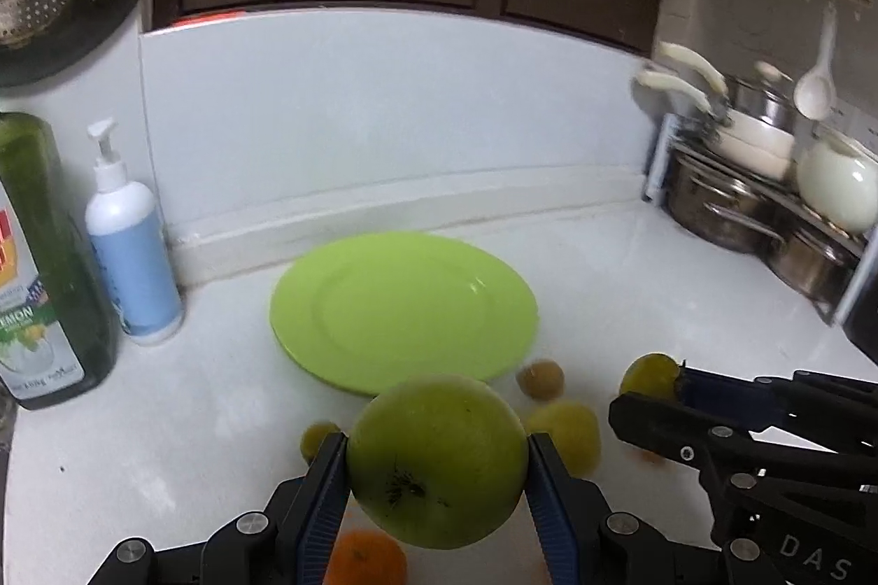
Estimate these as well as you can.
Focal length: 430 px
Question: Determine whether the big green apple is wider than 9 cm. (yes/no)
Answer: No.

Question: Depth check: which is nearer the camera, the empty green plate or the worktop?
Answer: The worktop.

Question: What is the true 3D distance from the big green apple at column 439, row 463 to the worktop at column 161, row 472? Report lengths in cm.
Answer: 23.0 cm.

